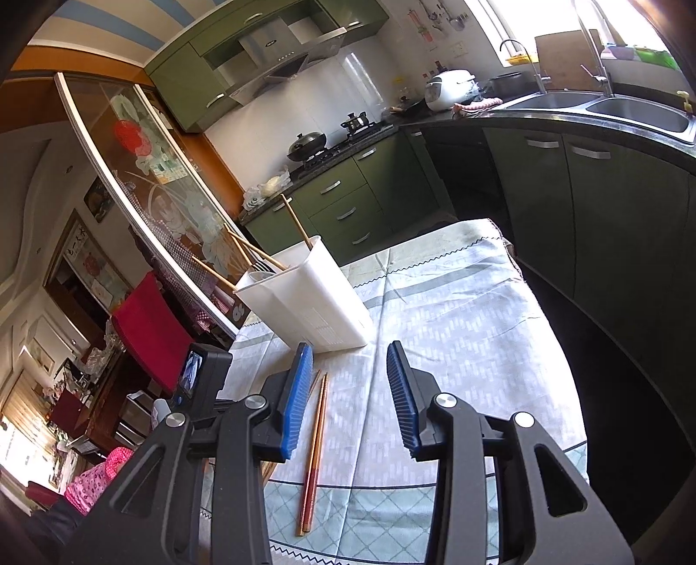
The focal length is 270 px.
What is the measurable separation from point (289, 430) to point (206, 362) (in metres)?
0.203

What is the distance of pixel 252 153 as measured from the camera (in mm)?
1941

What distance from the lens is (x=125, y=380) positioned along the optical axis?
4.036 ft

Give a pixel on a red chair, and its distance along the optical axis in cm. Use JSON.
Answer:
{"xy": [148, 330], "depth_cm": 92.3}

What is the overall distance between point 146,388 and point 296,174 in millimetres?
2165

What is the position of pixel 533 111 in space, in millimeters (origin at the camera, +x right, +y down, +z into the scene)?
(578, -543, 538)

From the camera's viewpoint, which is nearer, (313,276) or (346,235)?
(313,276)

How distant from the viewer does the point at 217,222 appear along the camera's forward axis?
1.458m

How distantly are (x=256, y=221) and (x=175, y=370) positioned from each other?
1109 mm

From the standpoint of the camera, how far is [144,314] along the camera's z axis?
3.054ft

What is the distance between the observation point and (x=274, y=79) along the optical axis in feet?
4.948

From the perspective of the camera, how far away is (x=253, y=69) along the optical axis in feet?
5.077

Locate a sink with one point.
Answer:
(609, 109)

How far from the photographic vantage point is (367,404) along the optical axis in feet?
0.965

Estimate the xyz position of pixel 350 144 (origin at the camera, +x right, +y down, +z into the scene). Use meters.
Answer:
(0.034, -0.979, 1.657)

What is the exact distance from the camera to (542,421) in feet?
0.557

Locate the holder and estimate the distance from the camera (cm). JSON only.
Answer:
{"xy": [313, 300], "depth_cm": 32.1}

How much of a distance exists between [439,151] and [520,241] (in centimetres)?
64.5

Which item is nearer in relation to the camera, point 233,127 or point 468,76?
point 468,76

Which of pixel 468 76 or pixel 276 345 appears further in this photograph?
pixel 468 76
